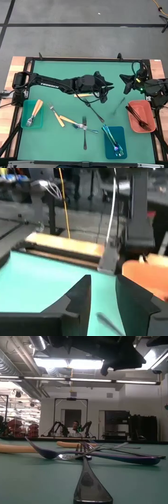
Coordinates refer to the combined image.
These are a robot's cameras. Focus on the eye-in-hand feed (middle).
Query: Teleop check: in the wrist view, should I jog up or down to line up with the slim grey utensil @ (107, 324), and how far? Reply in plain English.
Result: Approximately 20.5 cm down.
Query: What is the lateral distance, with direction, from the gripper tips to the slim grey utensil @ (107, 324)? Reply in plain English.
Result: About 3.1 cm right.
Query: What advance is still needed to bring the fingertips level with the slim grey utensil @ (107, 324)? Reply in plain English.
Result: That'd be 17.1 cm.
